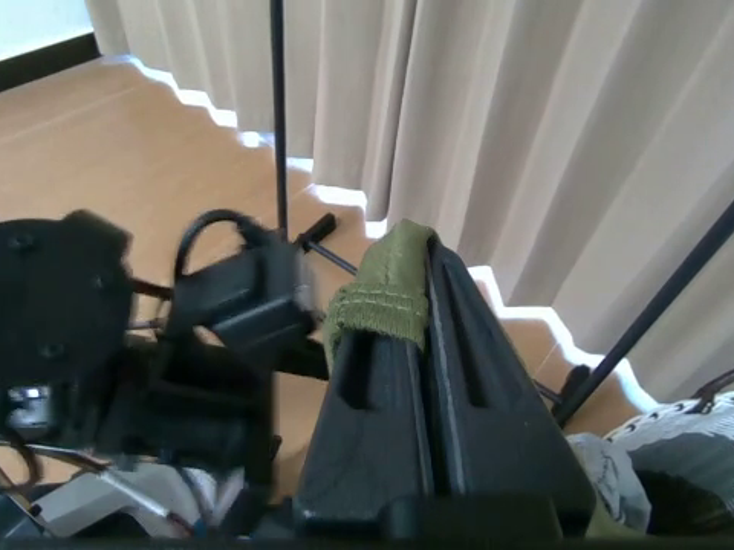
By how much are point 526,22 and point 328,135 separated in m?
0.54

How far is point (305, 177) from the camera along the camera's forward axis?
1.38m

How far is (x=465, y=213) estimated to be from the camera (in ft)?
3.55

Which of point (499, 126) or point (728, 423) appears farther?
point (499, 126)

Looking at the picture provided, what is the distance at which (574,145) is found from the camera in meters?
0.86

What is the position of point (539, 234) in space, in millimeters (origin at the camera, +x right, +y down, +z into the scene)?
(358, -83, 1031)

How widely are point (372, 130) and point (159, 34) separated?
657 millimetres

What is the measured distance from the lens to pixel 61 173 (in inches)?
53.79

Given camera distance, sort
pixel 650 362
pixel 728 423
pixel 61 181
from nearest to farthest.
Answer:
pixel 728 423, pixel 650 362, pixel 61 181

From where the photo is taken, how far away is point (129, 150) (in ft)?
4.67

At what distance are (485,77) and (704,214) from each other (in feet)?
1.41

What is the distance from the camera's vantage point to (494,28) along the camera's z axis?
80.0cm

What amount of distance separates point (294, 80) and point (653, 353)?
999 millimetres

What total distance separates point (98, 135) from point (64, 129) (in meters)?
0.11

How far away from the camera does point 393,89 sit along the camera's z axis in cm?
100.4

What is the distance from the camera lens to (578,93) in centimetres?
80.8

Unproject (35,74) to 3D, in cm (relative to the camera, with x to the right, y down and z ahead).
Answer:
(-107.9, -65.7, 164.9)

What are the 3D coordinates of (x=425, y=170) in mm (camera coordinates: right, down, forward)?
(134, -231, 1110)

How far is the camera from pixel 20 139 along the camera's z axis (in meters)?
1.44

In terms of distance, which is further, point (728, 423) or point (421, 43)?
point (421, 43)

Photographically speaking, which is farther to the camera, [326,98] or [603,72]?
[326,98]

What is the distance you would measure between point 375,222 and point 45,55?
1.27 m

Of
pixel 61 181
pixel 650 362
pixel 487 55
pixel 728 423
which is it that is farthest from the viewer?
pixel 61 181
